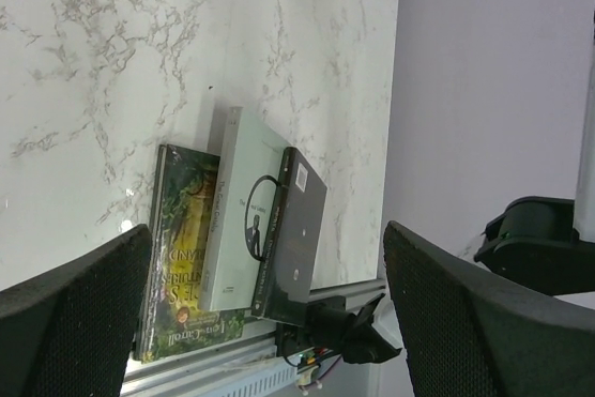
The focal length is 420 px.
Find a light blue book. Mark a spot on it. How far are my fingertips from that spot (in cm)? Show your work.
Where the fingertips would meet: pixel (264, 231), depth ≈ 14.9 cm
Light blue book: pixel (253, 151), depth ≈ 48.3 cm
Forward = object depth - fingertip depth = 48.3 - 14.9 = 33.4 cm
Right of the fingertips ≈ -1.7 cm
Down from the fingertips ≈ -5.1 cm
Distance = sqrt(forward^2 + right^2 + down^2) = sqrt(33.4^2 + (-1.7)^2 + (-5.1)^2) = 33.8 cm
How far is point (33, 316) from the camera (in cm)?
7.6
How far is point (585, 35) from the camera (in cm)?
74.9
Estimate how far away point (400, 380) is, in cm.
87.5
